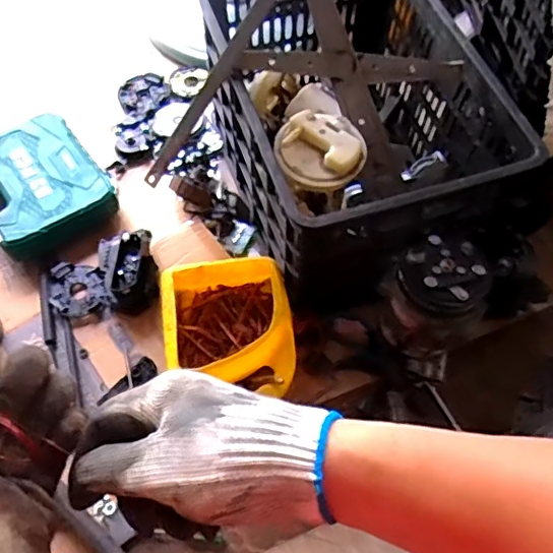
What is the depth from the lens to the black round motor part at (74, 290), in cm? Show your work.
Edge pixels: (48, 291), (106, 291)
True size across the line of sight ≈ 9.3 cm
Apparent size = 106 - 48 = 58 px
Focal length ≈ 570 px
Depth = focal length · true size / apparent size = 570 · 9.3 / 58 = 91.4 cm
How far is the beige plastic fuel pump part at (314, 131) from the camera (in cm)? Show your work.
Edge pixels: (287, 105), (345, 185)
True size across the line of sight ≈ 13.1 cm
Apparent size = √((345 - 287)² + (185 - 105)²) = 99 px
Depth = focal length · true size / apparent size = 570 · 13.1 / 99 = 75.4 cm
